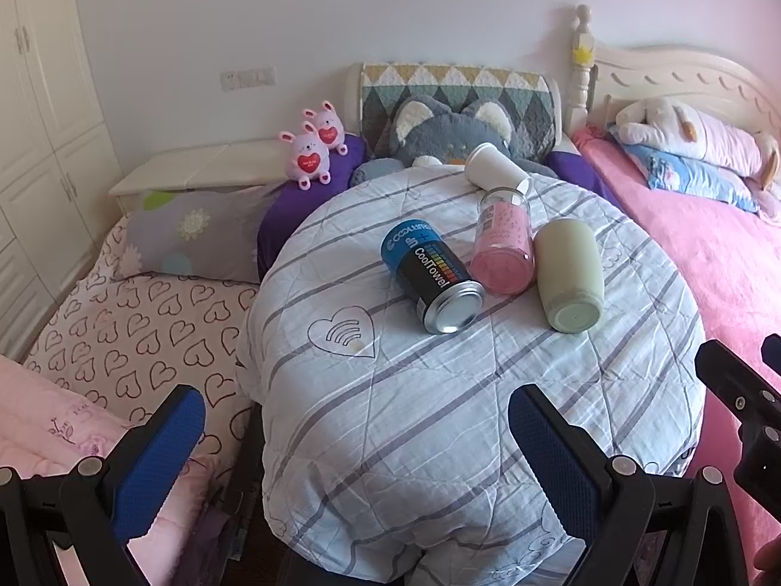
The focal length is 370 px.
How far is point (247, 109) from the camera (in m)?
1.413
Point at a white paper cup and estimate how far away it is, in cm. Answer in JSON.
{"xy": [489, 168], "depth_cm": 49.8}
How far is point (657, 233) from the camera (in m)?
0.664
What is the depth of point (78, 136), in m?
1.381
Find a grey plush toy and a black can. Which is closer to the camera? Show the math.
Grey plush toy: at (426, 127), depth ≈ 101.3 cm
Black can: at (429, 273), depth ≈ 32.3 cm
Compare the depths: 32.3 < 101.3
Closer to the camera: black can
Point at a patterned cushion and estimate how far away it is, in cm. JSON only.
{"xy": [529, 95], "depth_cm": 100.2}
